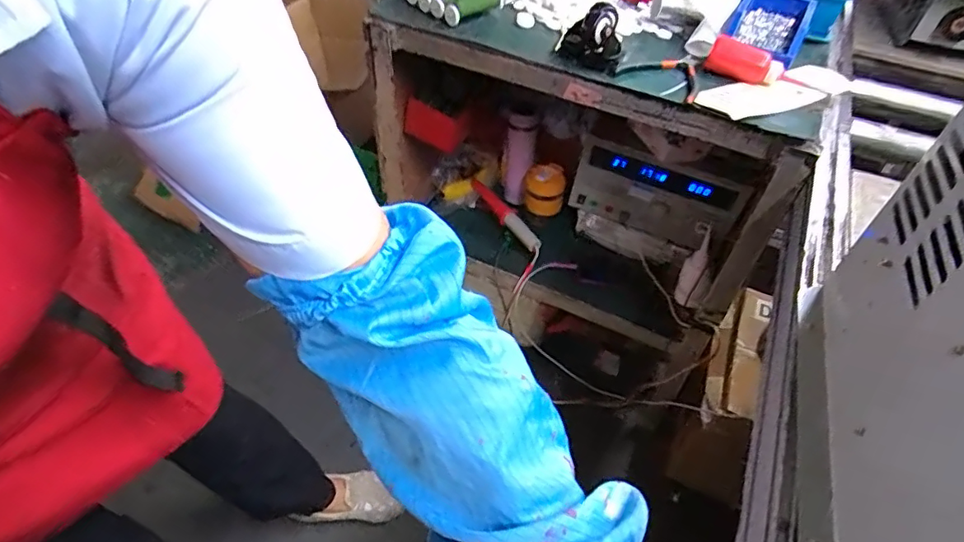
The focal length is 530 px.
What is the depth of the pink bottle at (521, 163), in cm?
115.1
